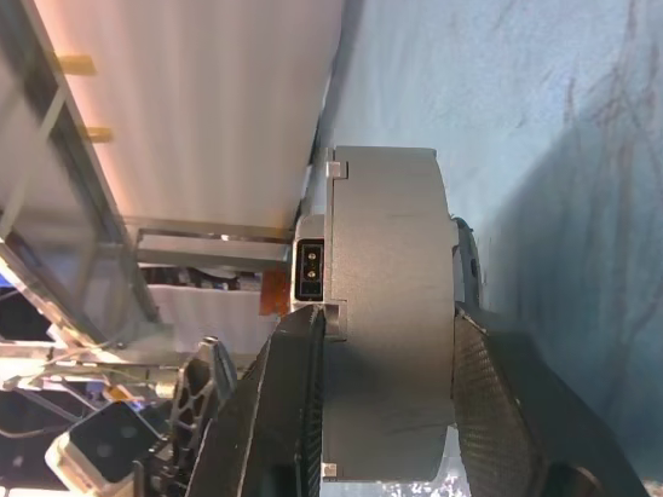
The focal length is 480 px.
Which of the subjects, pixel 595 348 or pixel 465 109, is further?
pixel 465 109

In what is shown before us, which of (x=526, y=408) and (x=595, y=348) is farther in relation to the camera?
(x=595, y=348)

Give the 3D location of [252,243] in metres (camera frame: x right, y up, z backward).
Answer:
(-0.184, 0.010, -1.112)

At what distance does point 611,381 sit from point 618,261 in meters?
0.03

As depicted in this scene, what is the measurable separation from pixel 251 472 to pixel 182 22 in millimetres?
739

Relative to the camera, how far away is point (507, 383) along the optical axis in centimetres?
6.8

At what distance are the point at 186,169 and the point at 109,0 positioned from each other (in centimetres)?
33.8

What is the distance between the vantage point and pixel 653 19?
11.0 cm

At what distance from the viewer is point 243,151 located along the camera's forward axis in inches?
35.36

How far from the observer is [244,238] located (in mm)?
1081

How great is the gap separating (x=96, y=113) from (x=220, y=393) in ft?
2.42

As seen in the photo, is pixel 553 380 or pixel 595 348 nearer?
pixel 553 380

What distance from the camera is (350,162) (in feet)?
0.37

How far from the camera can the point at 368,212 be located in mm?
102

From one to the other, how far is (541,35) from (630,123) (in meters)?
0.06

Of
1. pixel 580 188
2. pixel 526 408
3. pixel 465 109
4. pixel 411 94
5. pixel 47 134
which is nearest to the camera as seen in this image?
pixel 526 408

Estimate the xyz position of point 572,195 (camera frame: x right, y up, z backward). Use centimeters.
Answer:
(6.7, 1.5, -13.3)

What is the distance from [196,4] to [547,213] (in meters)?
0.66

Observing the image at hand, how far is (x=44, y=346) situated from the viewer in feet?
2.87

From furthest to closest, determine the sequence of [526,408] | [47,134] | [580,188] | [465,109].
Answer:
[47,134] → [465,109] → [580,188] → [526,408]

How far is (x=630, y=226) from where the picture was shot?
0.11m

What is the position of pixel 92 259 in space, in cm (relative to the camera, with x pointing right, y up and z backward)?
(-44.0, -2.0, -87.1)

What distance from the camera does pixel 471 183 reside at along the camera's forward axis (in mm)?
209
